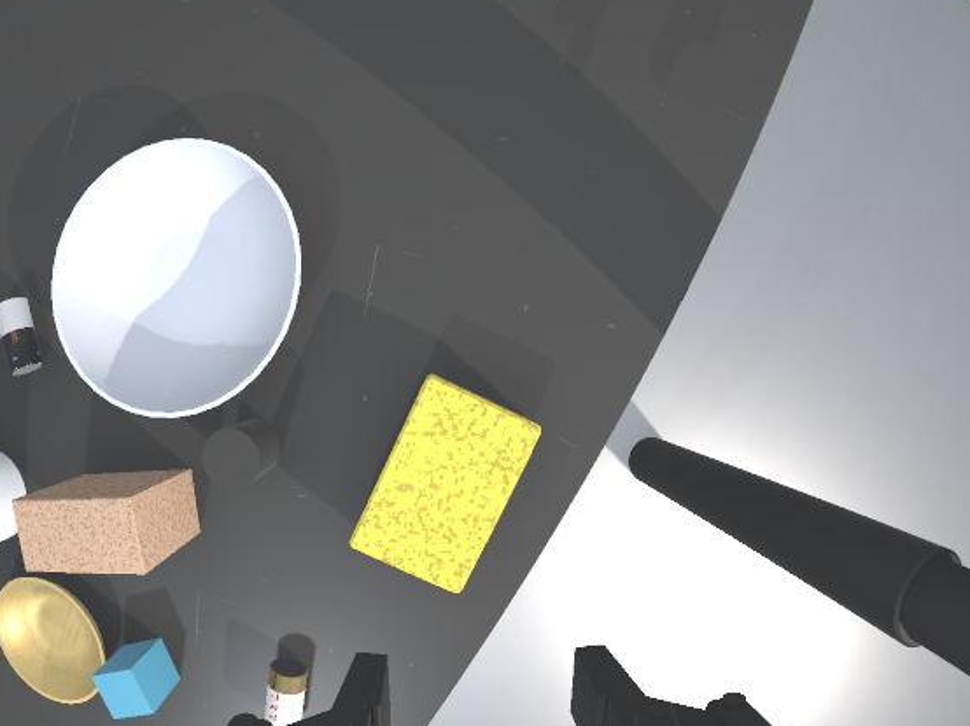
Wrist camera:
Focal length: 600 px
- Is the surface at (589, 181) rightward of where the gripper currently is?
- yes
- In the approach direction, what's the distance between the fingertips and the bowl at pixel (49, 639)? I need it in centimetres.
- 25.1 centimetres
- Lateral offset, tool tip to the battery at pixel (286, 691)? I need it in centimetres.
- left 10.8 centimetres
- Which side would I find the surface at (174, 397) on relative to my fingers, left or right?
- left
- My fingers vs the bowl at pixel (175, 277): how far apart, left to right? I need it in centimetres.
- left 17.7 centimetres
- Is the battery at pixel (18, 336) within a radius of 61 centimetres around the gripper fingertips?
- yes
